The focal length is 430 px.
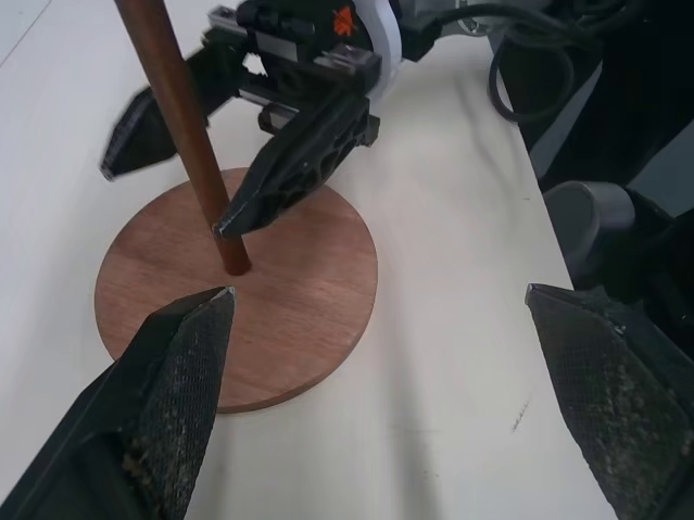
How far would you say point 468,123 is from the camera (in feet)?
0.950

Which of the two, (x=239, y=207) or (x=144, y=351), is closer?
(x=144, y=351)

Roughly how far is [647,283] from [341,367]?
300 mm

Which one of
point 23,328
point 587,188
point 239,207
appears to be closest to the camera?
point 239,207

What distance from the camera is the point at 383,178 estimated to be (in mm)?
262

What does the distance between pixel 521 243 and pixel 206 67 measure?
18.1 cm

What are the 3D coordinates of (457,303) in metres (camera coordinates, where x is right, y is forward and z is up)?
(0.056, 0.216, -0.022)

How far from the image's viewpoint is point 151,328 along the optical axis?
7.4 centimetres

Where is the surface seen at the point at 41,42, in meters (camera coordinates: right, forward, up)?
(-0.249, 0.347, 0.178)

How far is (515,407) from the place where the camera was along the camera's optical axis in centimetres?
18.8

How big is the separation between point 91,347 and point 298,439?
0.357 feet

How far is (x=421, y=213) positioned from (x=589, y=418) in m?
0.180

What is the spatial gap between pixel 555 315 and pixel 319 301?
13.0 cm

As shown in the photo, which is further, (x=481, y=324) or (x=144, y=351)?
(x=481, y=324)

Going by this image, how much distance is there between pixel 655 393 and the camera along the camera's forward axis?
61 mm

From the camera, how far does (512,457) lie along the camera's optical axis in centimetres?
17.7

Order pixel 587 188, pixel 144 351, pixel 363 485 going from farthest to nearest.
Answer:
pixel 587 188, pixel 363 485, pixel 144 351

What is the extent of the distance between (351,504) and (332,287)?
0.309 feet

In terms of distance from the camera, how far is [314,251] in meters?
0.221

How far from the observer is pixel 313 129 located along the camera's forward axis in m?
0.145

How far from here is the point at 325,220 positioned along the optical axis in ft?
0.761

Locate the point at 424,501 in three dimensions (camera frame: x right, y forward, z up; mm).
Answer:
(31, 169, -97)

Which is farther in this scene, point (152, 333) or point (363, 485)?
point (363, 485)
